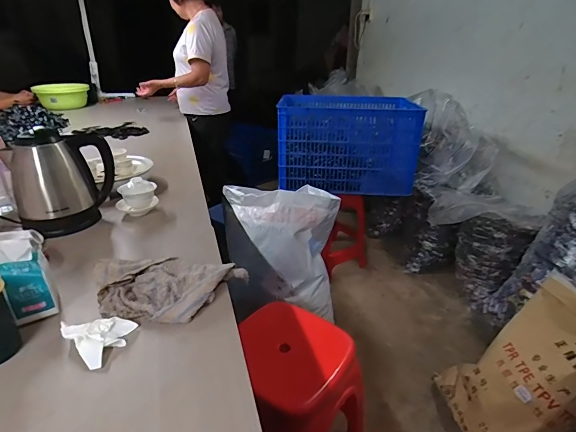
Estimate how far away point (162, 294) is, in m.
0.572
